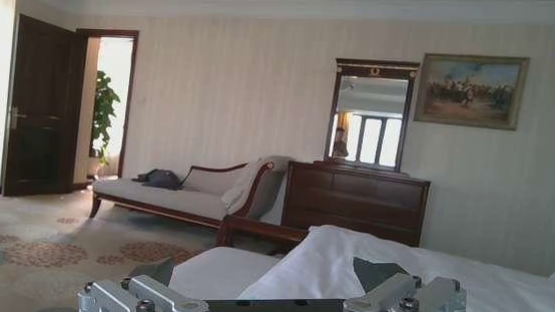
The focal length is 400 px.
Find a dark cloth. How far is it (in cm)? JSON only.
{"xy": [157, 179], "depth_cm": 397.2}
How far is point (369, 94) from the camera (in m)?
3.58
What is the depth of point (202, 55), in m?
4.16
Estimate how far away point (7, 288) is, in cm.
216.8
